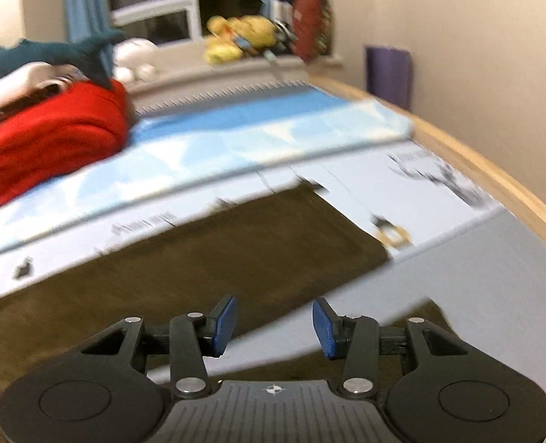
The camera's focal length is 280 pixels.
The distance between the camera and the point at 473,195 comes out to 0.485 metres.
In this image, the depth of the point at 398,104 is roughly 1.111 metres.
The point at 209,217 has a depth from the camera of 0.483 metres.
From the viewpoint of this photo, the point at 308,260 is 0.392 metres away.
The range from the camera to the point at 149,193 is 0.568 metres.
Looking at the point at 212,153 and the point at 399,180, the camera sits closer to the point at 399,180.
